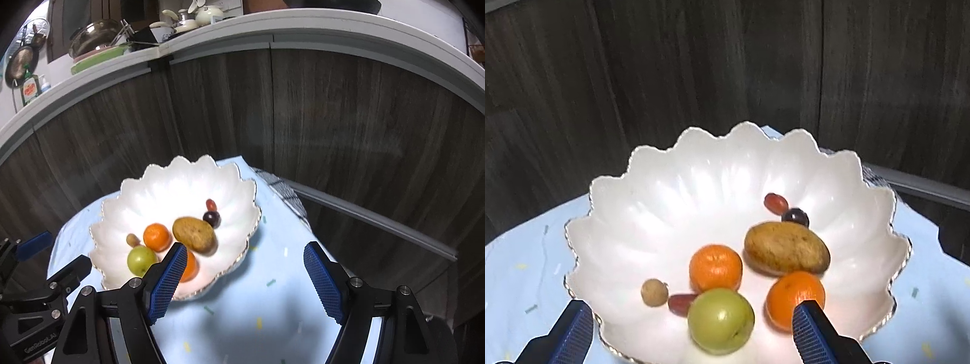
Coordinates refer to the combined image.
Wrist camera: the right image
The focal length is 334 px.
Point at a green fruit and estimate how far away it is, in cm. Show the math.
Location: (721, 321)
Endpoints: (698, 347), (741, 295)
Apparent size = sqrt((741 - 698)**2 + (347 - 295)**2) = 67 px
Actual size ~ 4.8 cm
Depth = focal length * actual size / apparent size = 334 * 4.8 / 67 = 23.9 cm
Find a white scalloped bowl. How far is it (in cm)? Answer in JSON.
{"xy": [675, 196], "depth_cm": 35.7}
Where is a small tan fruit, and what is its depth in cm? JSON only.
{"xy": [654, 292], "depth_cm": 27.0}
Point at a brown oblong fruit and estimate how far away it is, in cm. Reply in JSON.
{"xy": [787, 248], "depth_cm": 26.6}
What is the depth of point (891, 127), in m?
0.41
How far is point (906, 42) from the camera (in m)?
0.32
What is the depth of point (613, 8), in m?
0.47
